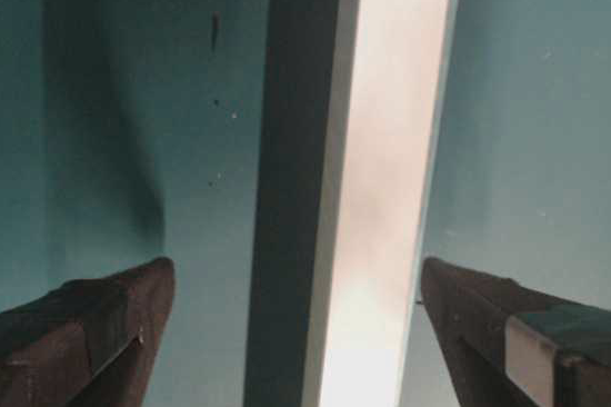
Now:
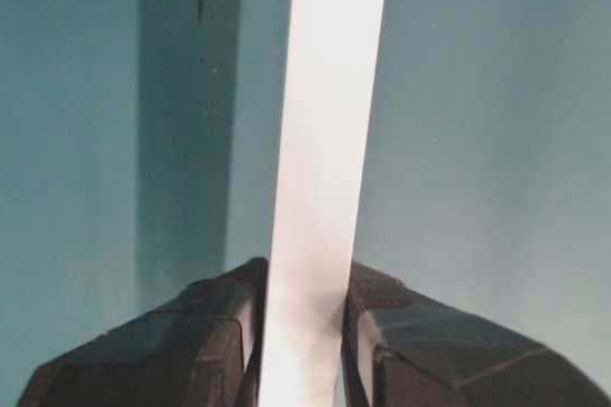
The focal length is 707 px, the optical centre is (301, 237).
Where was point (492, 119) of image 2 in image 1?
out of view
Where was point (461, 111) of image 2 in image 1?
[587, 156]
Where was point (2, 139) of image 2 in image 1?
out of view
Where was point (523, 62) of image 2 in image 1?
out of view
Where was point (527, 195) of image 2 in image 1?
out of view
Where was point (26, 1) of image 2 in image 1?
out of view
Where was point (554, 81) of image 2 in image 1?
out of view
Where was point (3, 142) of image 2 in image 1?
out of view
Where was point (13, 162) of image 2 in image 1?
out of view
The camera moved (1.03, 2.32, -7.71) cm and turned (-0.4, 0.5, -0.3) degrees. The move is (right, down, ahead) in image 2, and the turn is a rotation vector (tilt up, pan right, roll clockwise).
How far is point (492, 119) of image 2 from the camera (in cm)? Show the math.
Same point in image 1: out of view, so can't triangulate
Depth by eye ~ 24.1 cm
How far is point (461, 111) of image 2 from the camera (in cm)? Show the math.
Same point in image 1: (587, 156)
Lens distortion: small
Without the rotation = (587, 156) rotated by (0.4, -0.5, 0.3) degrees = (581, 153)
Shift in x = 581 - 461 = 120 px
Pixels from centre = 581 - 301 = 280 px
Depth = (focal length * move right - pixels from centre * move ahead) / shift = (707 * 1.03 - 280 * (-7.71)) / 120 = (728.21 - (-2158.8)) / 120 = 2887.01 / 120 = 24.1 cm
